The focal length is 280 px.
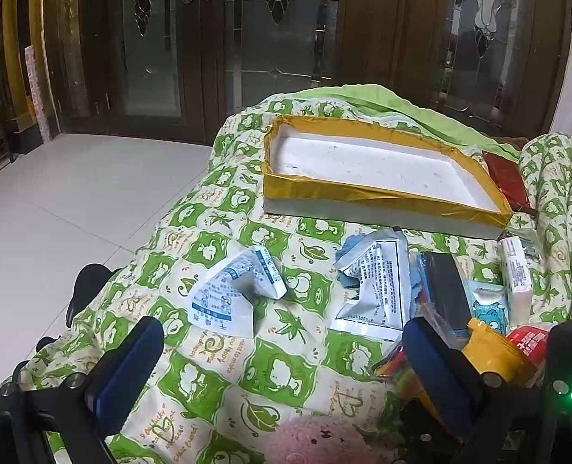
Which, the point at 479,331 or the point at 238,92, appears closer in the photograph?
the point at 479,331

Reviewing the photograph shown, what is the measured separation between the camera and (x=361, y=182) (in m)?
0.344

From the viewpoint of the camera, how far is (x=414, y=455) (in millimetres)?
109

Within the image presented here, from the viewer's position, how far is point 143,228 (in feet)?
3.114

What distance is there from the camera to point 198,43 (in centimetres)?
112.4

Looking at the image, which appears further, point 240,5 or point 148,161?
point 148,161

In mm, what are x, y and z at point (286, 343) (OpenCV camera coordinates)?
(1, 74, 179)

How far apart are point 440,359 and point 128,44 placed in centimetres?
188.1

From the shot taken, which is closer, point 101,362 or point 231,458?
point 101,362

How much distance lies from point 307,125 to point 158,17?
1373 millimetres

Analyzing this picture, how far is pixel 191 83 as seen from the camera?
1.276 meters

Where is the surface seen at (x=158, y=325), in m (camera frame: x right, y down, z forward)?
(-0.050, 0.036, 0.099)

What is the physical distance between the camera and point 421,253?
231mm

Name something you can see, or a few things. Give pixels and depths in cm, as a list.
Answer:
- gold-rimmed box (382, 202): 25.5 cm
- green quilt (211, 368): 16.3 cm
- pink plush (322, 455): 10.6 cm

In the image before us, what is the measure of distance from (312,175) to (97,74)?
6.434ft

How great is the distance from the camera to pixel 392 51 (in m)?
0.894

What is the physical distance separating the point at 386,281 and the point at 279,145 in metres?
0.271

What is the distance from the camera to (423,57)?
863 millimetres
